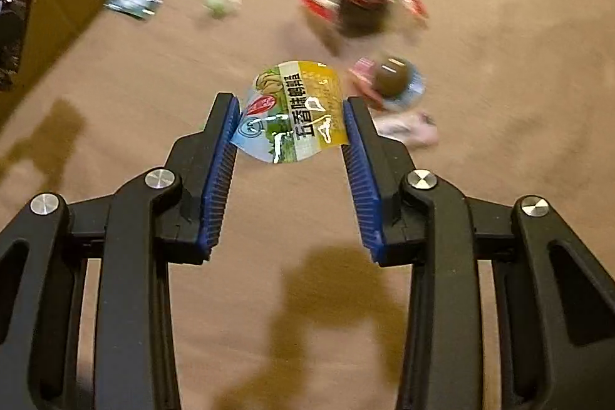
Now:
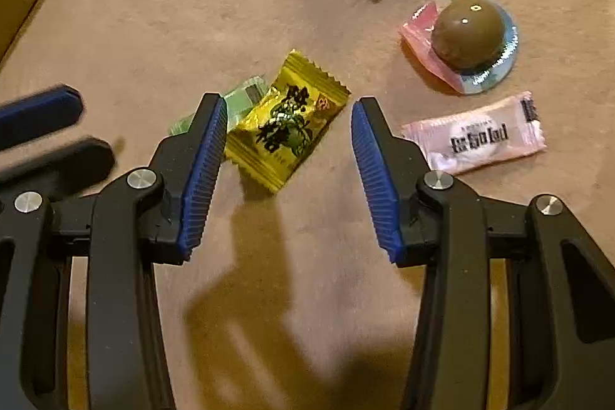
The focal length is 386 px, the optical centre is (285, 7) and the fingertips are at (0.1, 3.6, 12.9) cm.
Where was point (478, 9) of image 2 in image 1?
[398, 63]
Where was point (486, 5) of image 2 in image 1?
[403, 62]
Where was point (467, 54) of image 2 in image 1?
[389, 87]
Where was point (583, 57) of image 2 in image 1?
[462, 94]
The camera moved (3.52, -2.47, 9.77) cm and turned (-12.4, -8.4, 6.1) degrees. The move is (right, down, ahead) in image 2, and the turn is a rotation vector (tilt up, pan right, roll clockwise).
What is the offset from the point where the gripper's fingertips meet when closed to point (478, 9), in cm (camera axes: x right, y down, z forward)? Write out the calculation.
In image 1: (398, 63)
Lens distortion: significant, but it mostly cancels in the depth
Corrected for the turn = (398, 63) rotated by (12.4, 8.4, -6.1) degrees = (463, -36)
Disparity in y = -36 - 9 = -45 px
Pixels from centre = -36 - 7 = -43 px
Depth = (focal length · move down - pixels from centre · move ahead) / disparity = (386 · (-2.47) - (-43) · 9.77) / (-45) = (-953.42 - (-420.11)) / (-45) = -533.31 / (-45) = 11.9 cm
Right of the camera ≈ 6.5 cm
Down from the camera ≈ 0.1 cm
Offset = (right, down, depth) - fingertips = (6.5, 0.1, 11.9) - (0.1, 3.6, 12.9) = (6.4, -3.5, -1.0) cm
Between the fingers? no
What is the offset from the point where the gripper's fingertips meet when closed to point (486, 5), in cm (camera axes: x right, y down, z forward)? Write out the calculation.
In image 1: (403, 62)
Lens distortion: too large to triangulate
Depth by eye ≈ 12.2 cm
Right of the camera ≈ 7.0 cm
Down from the camera ≈ -0.1 cm
Offset = (right, down, depth) - fingertips = (7.0, -0.1, 12.2) - (0.1, 3.6, 12.9) = (6.9, -3.7, -0.7) cm
Between the fingers? no
